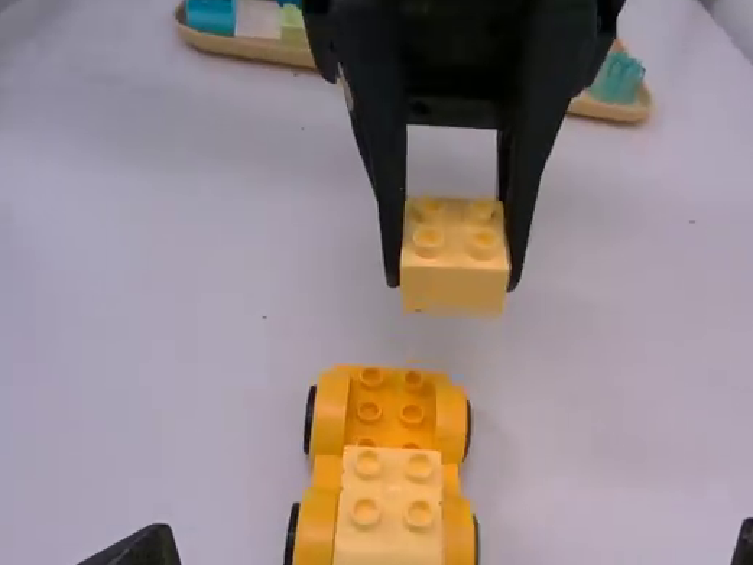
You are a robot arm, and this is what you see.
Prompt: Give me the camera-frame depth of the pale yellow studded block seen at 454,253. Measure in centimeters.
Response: 16.8 centimetres

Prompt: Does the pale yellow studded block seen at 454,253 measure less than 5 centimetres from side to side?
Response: yes

